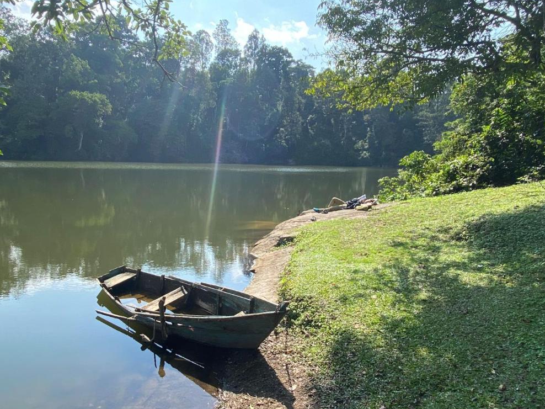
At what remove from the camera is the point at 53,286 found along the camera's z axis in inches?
379

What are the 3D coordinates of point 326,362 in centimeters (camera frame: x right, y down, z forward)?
(67, 197, 505)

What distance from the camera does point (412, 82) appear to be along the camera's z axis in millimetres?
9892

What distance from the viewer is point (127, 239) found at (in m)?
14.4

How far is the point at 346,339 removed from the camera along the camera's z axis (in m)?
5.35

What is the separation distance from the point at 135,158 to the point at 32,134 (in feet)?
48.4

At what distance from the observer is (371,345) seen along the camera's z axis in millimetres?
5004

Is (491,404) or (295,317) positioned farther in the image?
(295,317)

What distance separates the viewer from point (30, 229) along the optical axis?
592 inches

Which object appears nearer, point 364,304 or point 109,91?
point 364,304

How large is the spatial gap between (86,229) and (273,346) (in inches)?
470

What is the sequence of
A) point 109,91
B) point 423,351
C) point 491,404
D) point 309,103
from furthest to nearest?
point 309,103 → point 109,91 → point 423,351 → point 491,404

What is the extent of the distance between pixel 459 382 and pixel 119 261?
10125 millimetres

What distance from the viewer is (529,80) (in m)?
9.75

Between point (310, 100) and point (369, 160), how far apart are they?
50.4 ft

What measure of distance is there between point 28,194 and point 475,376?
24.6 metres

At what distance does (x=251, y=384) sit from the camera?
214 inches

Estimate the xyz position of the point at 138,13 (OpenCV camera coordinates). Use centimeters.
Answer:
(-143, -204, 430)

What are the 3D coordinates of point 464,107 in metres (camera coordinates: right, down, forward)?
(8.38, -4.24, 18.30)

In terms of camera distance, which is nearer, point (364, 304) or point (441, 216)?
point (364, 304)

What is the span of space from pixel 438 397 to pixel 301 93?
7510 centimetres

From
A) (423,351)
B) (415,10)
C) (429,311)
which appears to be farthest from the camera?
(415,10)

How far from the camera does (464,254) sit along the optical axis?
7.30 meters
